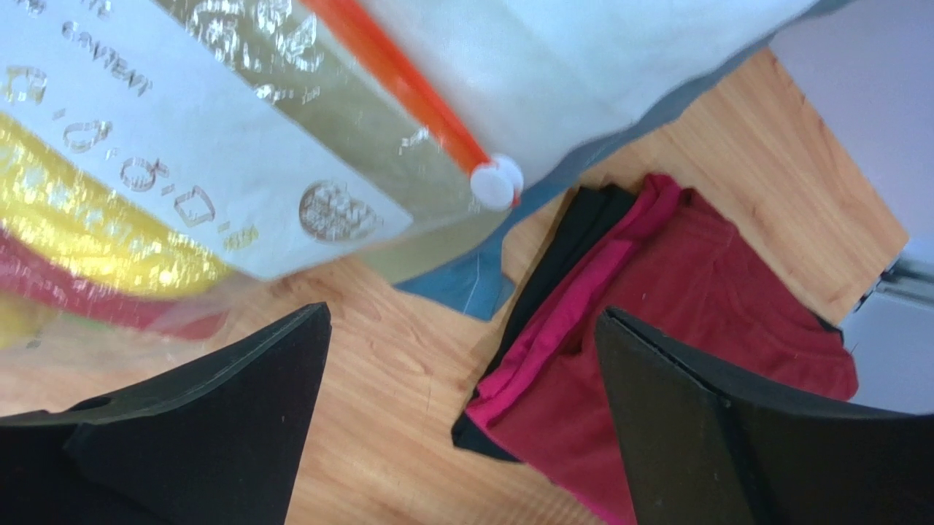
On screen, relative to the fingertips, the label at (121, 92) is higher.
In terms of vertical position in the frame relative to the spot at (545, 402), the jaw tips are further up.
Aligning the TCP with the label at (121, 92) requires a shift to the left.
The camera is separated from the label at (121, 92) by 5 inches.
